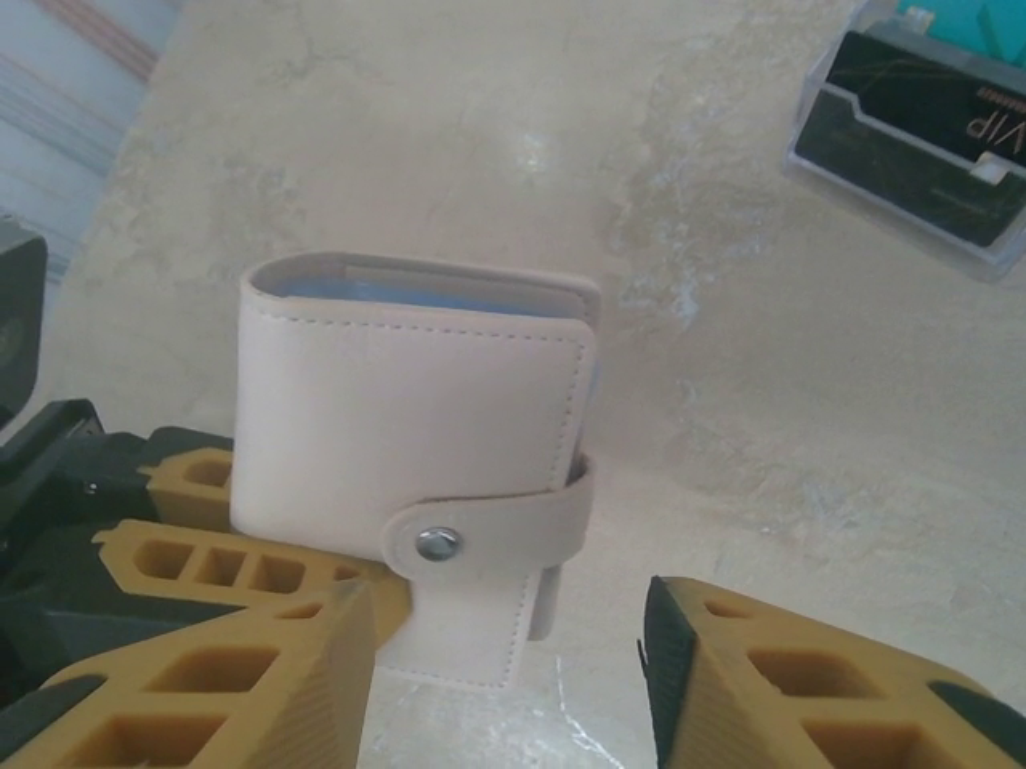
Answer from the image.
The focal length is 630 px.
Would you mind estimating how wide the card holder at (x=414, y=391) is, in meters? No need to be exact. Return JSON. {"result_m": 0.08}
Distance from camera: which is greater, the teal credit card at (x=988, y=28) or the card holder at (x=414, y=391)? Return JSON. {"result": "teal credit card"}
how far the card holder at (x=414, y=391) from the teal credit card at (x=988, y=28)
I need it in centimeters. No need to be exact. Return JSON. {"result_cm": 27}
